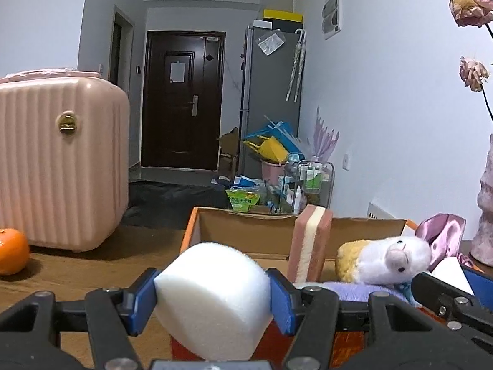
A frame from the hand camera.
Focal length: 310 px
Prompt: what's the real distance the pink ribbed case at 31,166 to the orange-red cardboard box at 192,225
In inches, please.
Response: 8.9 inches

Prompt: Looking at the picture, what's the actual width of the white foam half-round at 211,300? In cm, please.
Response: 5.2 centimeters

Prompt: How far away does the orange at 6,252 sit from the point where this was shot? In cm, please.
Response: 31.8 centimeters

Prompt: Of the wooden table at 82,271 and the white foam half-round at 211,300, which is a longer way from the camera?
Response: the wooden table

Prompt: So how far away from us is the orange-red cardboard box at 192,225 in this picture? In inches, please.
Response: 14.2 inches

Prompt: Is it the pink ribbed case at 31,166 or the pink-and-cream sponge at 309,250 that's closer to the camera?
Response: the pink-and-cream sponge

